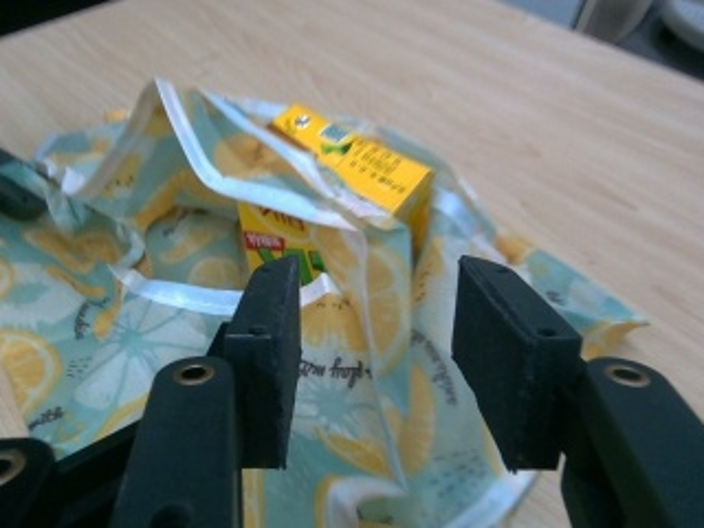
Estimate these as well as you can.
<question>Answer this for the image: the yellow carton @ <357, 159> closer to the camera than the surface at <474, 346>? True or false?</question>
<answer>false</answer>
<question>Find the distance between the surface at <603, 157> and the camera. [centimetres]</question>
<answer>34.5 cm</answer>
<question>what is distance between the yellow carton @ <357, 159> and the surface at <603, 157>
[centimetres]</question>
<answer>25.5 cm</answer>
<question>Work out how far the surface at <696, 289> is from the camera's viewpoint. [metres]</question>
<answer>0.277 m</answer>
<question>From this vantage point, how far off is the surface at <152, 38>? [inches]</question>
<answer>16.7 in</answer>
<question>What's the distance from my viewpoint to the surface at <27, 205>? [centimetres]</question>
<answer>24.2 cm</answer>
